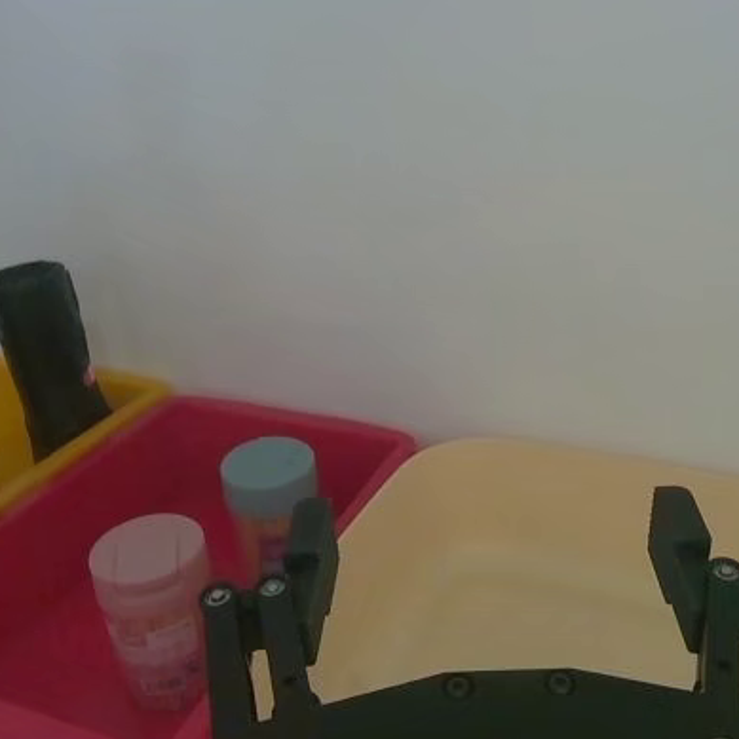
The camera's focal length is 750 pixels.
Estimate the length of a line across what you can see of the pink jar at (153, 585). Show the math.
True size ≈ 9.3 cm
Edge pixels: (138, 517), (182, 707)
Size in the image = sqrt((182 - 138)^2 + (707 - 517)^2) = 195 px
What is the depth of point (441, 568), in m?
0.437
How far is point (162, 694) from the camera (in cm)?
34.4
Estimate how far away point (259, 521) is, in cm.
38.5
